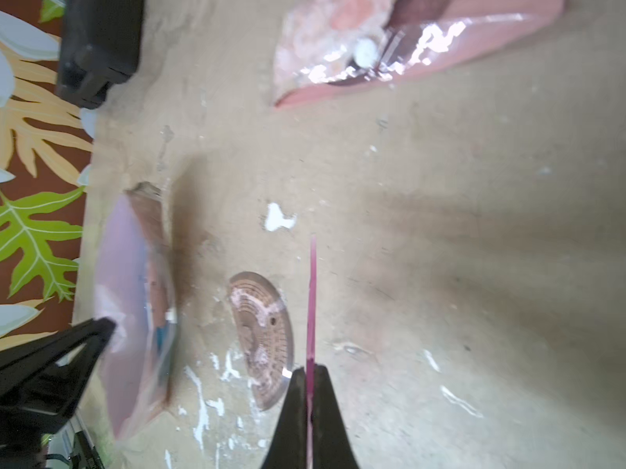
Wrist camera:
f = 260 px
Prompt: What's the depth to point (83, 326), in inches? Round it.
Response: 9in

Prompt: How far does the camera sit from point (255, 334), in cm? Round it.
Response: 21cm

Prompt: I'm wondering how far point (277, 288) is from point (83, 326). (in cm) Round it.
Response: 18cm

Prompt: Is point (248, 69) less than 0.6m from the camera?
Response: yes

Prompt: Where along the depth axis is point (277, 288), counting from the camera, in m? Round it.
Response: 0.19m

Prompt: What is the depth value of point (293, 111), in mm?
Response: 199mm

